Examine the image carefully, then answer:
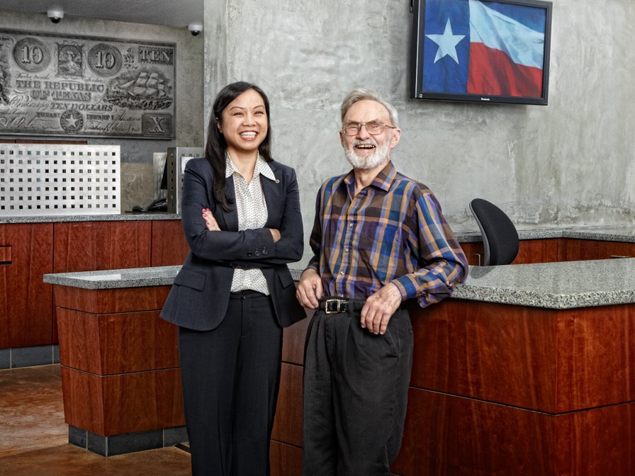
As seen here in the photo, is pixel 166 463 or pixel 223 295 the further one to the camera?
pixel 166 463

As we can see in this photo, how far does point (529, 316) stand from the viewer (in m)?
2.23

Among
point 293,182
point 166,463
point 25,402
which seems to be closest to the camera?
point 293,182

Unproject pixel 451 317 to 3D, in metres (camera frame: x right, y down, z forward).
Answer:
(0.38, 0.23, 2.44)

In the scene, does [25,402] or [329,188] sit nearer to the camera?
[329,188]

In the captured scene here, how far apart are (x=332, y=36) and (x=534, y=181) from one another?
1.97 meters

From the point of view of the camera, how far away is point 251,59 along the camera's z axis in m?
4.62

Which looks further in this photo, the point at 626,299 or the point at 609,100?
the point at 609,100

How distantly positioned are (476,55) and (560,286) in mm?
3462

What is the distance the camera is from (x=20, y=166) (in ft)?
18.4

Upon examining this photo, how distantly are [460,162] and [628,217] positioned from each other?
1794mm

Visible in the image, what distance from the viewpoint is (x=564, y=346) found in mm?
2176

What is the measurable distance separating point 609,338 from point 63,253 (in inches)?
163

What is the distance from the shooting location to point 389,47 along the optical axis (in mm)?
5191

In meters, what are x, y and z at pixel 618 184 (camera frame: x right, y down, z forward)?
(2.27, -0.40, 6.53)

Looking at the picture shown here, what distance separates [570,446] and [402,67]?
346cm

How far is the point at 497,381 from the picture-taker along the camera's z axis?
232 centimetres

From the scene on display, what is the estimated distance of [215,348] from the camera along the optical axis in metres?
2.53

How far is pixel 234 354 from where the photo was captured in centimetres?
256

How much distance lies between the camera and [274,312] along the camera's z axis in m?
2.57

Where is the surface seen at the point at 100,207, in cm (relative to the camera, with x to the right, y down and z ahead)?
(-146, -20, 584)

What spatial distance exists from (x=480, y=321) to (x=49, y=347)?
4.09 m

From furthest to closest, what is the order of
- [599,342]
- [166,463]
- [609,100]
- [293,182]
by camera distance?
[609,100] > [166,463] > [293,182] > [599,342]
